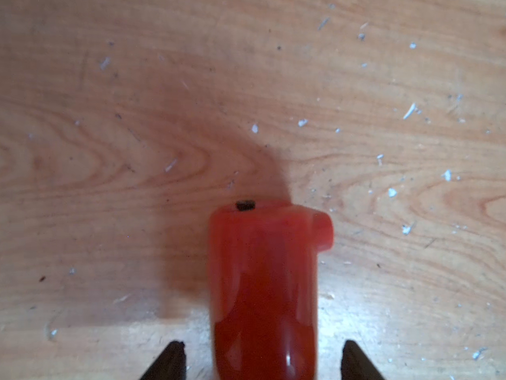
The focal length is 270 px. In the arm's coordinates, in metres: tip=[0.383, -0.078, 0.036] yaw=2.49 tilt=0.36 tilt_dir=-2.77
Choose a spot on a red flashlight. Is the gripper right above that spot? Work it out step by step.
Red flashlight: at (263, 302)
Going straight down, the gripper lands at: (261, 353)
Offset right in the picture ≈ -0.002 m
Offset up in the picture ≈ 0.027 m
Picture right, in the arm's axes = (cos(yaw), sin(yaw)) = (cos(2.49), sin(2.49)) = (-0.795, 0.606)
Picture up, in the arm's axes = (-sin(yaw), cos(yaw)) = (-0.606, -0.795)
Move = offset right × picture right + offset up × picture up = -0.002 × (-0.795, 0.606) + 0.027 × (-0.606, -0.795) = (-0.015, -0.023) m
Target = tip + move = (0.383, -0.078) + (-0.015, -0.023) = (0.368, -0.101) m
Length of the move = √((-0.015)² + (-0.023)²) = 0.027 m
Lined up (within 0.02 m)? 0.027 ≥ 0.02, so no
